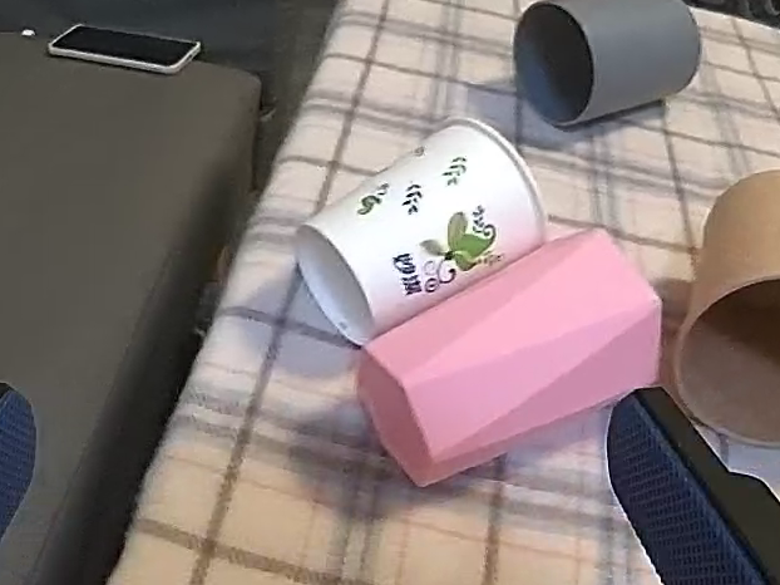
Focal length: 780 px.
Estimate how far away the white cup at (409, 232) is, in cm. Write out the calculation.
Real size ≈ 9.7 cm
Edges: (310, 288), (525, 167)
Apparent size = sqrt((525 - 310)^2 + (288 - 167)^2) = 247 px
Depth = focal length * real size / apparent size = 780 * 9.7 / 247 = 30.6 cm
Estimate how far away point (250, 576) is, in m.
0.225
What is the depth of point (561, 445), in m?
0.265
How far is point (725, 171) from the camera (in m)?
0.398
